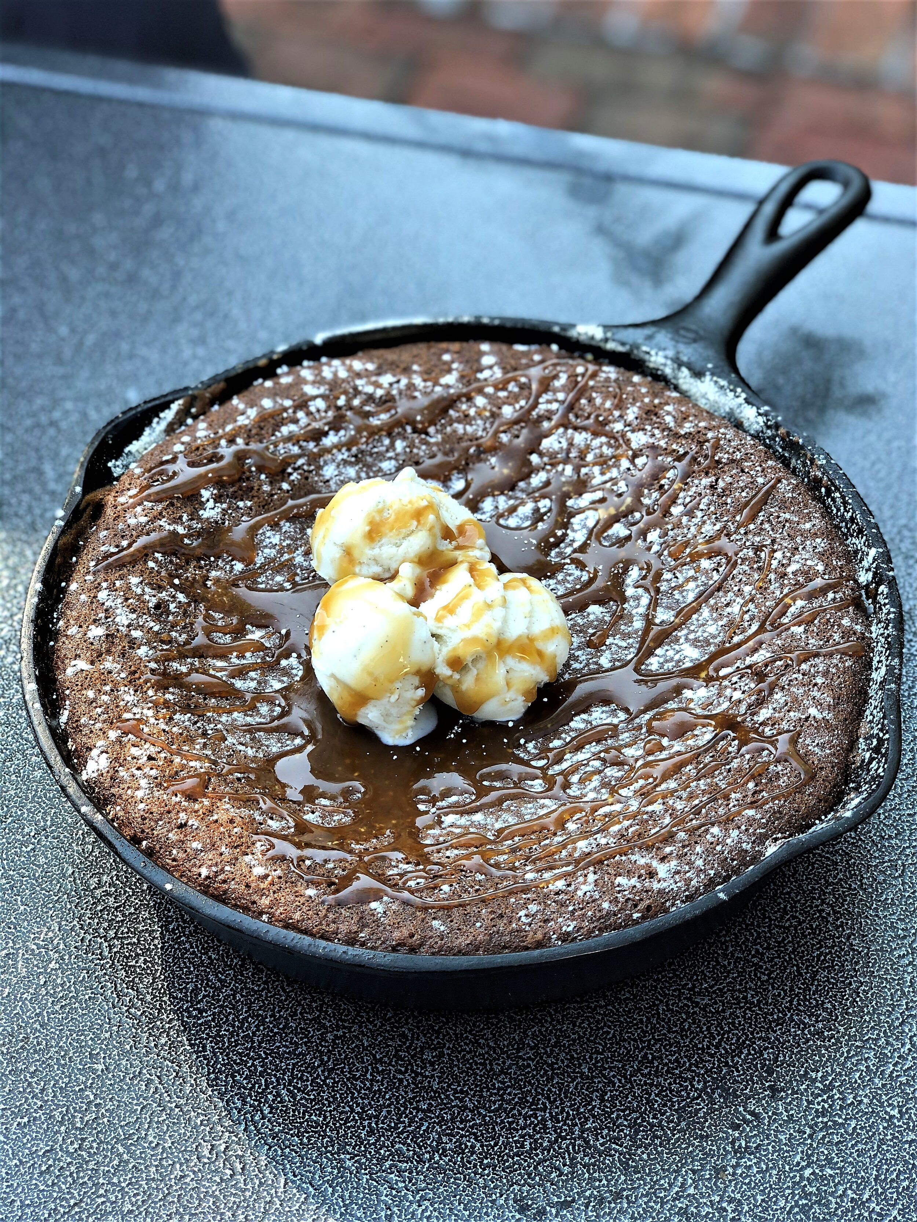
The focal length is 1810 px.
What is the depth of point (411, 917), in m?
0.506
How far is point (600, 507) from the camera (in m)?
0.630
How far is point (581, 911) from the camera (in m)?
0.508
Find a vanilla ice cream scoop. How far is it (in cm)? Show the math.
Pixel: (393, 529)
Opposite edges: (312, 535), (479, 523)
Apparent span = sqrt((479 - 312)**2 + (535 - 523)**2) = 167 px
Real span ~ 5.3 cm
Distance from the camera = focal length * real span / apparent span = 1810 * 5.3 / 167 = 57.4 cm
